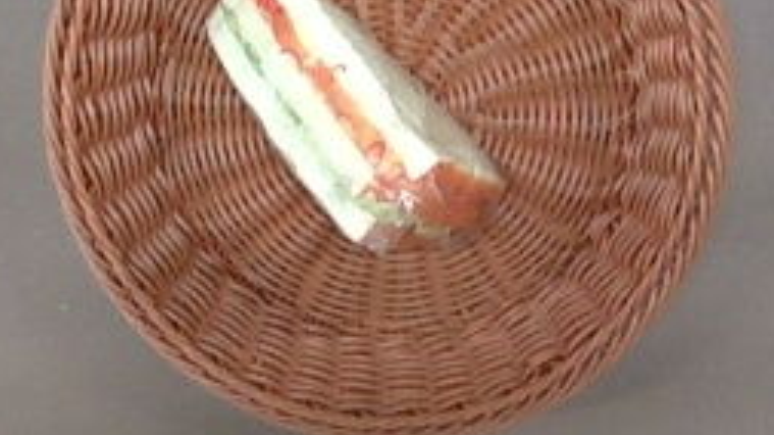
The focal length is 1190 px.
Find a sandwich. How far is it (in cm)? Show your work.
Location: (399, 176)
Opposite edges: (288, 158), (392, 58)
Size in the image = sqrt((392 - 288)**2 + (158 - 58)**2) = 144 px
True size ~ 5.7 cm
Depth = focal length * true size / size in the image = 1190 * 5.7 / 144 = 47.1 cm
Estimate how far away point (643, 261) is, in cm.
53.3
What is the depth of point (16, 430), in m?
0.608
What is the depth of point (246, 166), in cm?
55.5
